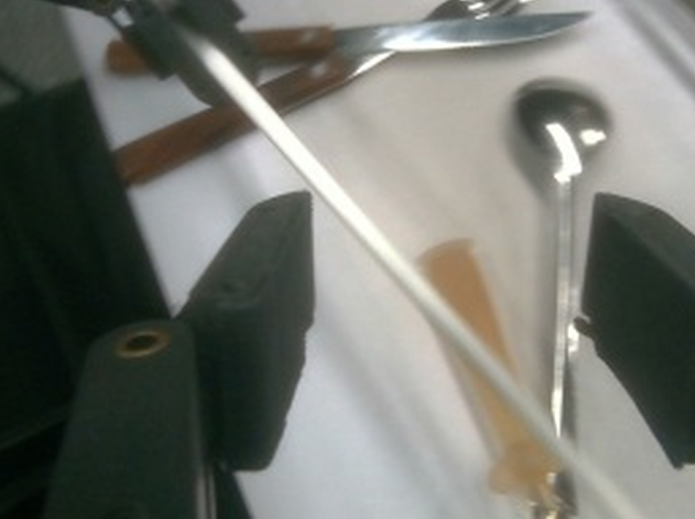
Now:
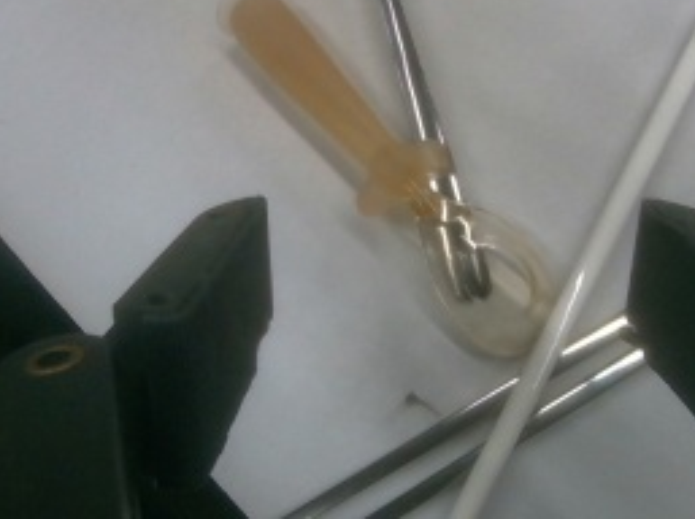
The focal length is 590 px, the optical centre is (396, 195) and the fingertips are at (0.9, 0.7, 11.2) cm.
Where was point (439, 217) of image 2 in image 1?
[551, 507]
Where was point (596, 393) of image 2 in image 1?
out of view
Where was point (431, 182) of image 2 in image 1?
[550, 485]
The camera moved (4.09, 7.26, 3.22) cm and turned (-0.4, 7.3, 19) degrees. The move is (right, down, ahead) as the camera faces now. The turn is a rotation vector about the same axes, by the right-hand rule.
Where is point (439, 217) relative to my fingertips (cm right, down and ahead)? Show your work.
Match in image 1: (551, 507)
Lens distortion: small
Without the rotation = (551, 507) rotated by (0.4, -7.3, -19) degrees = (562, 438)
Parallax in y = 438 - 217 = 221 px
Pixels from centre = 438 - 195 = 243 px
Depth = (focal length * move down - pixels from centre * move ahead) / parallax = (590 * 7.26 - 243 * 3.22) / 221 = (4283.4 - 782.46) / 221 = 3500.94 / 221 = 15.8 cm
Right of the camera = (x - centre x) * depth / focal length = (439 - 396) * 15.8 / 590 = 1.2 cm
Down from the camera = (y - centre y) * depth / focal length = (217 - 195) * 15.8 / 590 = 0.6 cm
From the fingertips = (right, down, depth) - fingertips = (1.2, 0.6, 15.8) - (0.9, 0.7, 11.2) = (0.3, -0.1, 4.6) cm
Between the fingers? no
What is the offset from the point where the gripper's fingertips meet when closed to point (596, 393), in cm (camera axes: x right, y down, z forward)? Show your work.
Match in image 1: out of view, so can't triangulate
Depth ~ 14.2 cm
Right of the camera = (x - centre x) * depth / focal length = (596 - 396) * 14.2 / 590 = 4.8 cm
Down from the camera = (y - centre y) * depth / focal length = (393 - 195) * 14.2 / 590 = 4.8 cm
From the fingertips = (right, down, depth) - fingertips = (4.8, 4.8, 14.2) - (0.9, 0.7, 11.2) = (3.9, 4.1, 3.0) cm
Between the fingers? no
